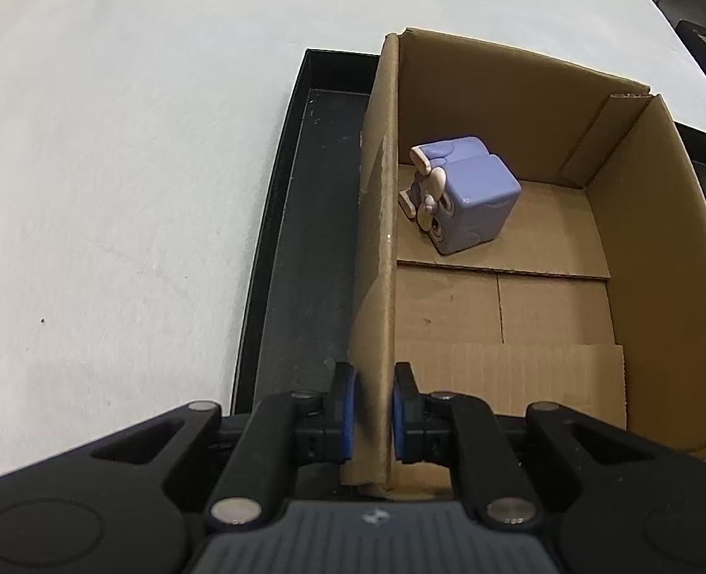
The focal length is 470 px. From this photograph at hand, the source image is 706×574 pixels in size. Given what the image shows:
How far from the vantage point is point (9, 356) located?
0.688ft

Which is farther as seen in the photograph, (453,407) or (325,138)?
(325,138)

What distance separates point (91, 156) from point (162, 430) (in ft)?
0.864

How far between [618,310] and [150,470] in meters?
0.245

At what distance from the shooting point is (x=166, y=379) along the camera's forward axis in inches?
8.55

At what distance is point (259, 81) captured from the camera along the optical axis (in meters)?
0.318

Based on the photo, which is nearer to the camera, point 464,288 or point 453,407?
point 453,407

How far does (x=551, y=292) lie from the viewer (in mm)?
242

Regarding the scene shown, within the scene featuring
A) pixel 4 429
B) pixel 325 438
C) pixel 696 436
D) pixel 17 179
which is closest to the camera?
pixel 325 438

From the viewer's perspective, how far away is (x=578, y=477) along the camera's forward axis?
0.064 metres

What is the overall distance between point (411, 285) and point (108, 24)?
0.374 meters

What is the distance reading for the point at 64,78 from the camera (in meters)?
0.312

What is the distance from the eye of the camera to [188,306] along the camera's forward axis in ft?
0.772

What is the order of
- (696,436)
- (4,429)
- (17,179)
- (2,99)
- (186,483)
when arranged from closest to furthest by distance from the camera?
(186,483)
(696,436)
(4,429)
(17,179)
(2,99)

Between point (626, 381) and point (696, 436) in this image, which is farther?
point (626, 381)

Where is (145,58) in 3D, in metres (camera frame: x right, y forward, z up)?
(-0.172, 0.326, 0.183)

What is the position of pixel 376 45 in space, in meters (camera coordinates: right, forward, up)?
(0.018, 0.351, 0.198)

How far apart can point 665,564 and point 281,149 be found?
0.254m

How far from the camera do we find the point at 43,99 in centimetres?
29.9

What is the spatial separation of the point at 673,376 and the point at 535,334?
0.076 m

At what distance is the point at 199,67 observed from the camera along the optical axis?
12.73 inches

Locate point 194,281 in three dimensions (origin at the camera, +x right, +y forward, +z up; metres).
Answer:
(-0.085, 0.243, 0.003)

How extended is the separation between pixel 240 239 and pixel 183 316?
0.178ft
